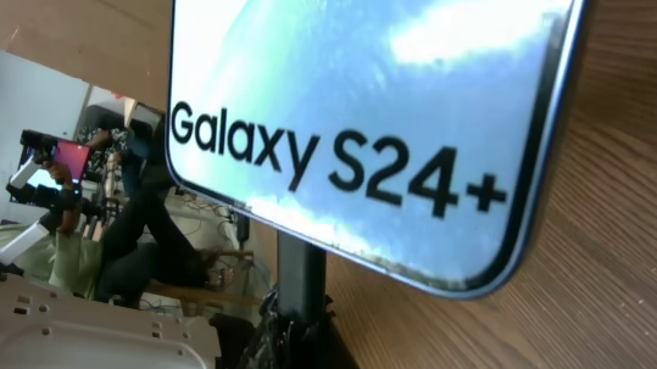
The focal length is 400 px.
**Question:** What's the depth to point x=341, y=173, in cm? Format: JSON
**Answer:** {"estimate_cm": 5.9}

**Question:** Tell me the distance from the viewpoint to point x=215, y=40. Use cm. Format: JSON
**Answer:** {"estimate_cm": 7.2}

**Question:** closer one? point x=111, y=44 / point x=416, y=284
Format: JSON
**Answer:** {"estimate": "point x=416, y=284"}

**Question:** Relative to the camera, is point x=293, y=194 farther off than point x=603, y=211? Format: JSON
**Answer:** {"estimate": false}

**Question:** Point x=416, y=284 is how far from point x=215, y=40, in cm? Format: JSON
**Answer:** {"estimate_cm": 5.5}

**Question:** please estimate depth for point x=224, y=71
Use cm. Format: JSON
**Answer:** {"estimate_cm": 7.1}

